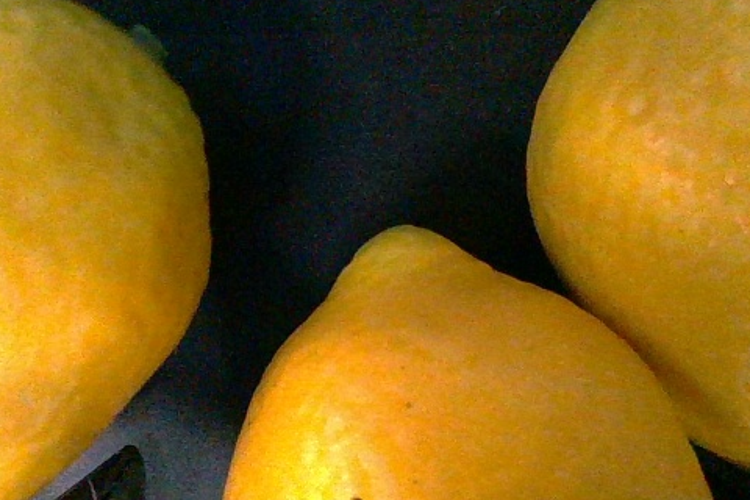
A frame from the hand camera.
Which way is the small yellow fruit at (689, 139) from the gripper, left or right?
Right for the small yellow fruit at (689, 139).
